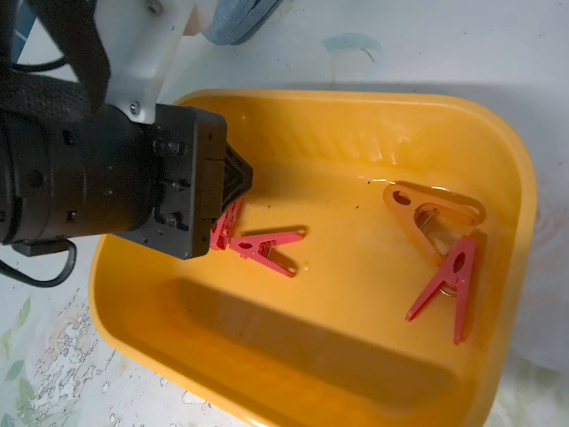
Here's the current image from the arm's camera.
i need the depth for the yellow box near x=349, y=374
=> Roughly 199 mm
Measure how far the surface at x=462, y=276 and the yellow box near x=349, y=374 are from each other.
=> Roughly 88 mm
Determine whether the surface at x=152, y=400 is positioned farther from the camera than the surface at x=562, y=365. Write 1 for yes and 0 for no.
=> 1
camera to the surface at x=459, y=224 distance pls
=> Roughly 201 mm
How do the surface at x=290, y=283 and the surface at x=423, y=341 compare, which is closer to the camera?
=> The surface at x=423, y=341
